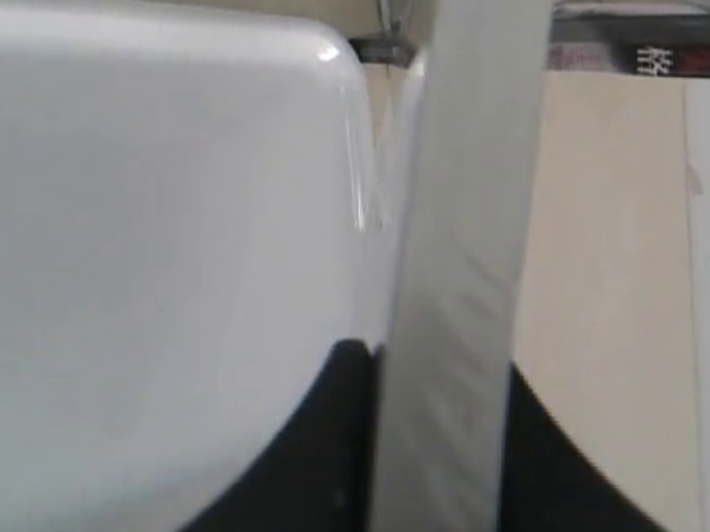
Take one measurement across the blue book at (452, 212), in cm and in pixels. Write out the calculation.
True size ≈ 1.2 cm
Edges: (404, 207), (528, 220)
Size in the image = √((528 − 404)² + (220 − 207)²) = 125 px
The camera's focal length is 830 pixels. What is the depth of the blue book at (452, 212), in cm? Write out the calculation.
Depth = focal length × true size ÷ size in the image = 830 × 1.2 ÷ 125 = 8.0 cm
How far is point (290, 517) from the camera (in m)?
0.07
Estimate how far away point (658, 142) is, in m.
0.56
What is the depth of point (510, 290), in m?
0.08
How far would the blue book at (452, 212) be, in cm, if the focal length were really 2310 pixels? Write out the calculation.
Depth = focal length × true size ÷ size in the image = 2310 × 1.2 ÷ 125 = 22.2 cm
